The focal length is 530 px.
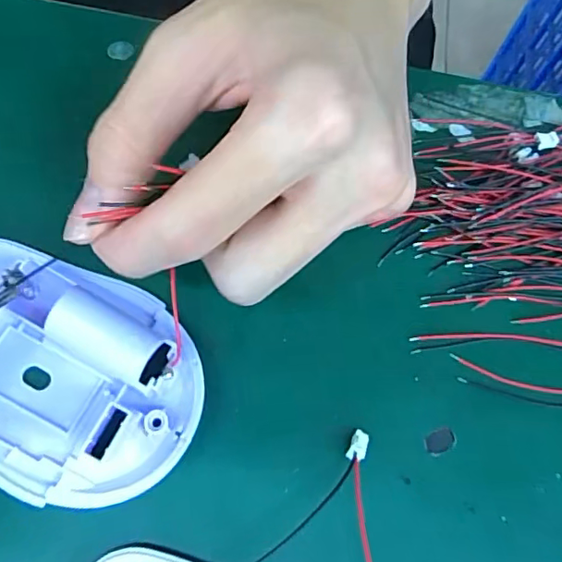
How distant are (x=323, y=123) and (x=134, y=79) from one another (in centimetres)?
6.2

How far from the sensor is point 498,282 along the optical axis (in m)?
0.184

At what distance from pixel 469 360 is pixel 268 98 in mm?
109

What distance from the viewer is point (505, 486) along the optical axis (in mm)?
163

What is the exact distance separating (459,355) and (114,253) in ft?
0.370

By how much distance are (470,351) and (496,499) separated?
1.68 inches

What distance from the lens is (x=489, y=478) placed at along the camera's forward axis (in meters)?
0.164

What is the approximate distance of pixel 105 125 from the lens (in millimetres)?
139

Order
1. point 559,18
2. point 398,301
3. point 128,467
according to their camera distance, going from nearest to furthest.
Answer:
point 128,467, point 398,301, point 559,18

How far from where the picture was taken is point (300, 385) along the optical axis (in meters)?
0.168

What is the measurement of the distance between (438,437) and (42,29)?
21.4 centimetres

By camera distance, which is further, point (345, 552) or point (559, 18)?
point (559, 18)

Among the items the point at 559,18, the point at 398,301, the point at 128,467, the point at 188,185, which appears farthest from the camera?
the point at 559,18

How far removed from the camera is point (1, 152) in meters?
0.193

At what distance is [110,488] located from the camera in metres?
0.151

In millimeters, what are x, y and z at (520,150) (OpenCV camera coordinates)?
(94, -52, 202)

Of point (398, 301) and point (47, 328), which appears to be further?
point (398, 301)

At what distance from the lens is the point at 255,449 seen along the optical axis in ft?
0.536

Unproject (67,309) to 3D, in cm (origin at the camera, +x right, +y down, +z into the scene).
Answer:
(-6.1, 0.7, 15.3)

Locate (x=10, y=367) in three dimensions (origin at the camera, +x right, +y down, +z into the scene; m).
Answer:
(-0.081, 0.025, 0.162)

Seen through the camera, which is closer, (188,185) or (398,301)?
(188,185)

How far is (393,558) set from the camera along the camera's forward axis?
154 millimetres

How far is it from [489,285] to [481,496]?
0.066 meters
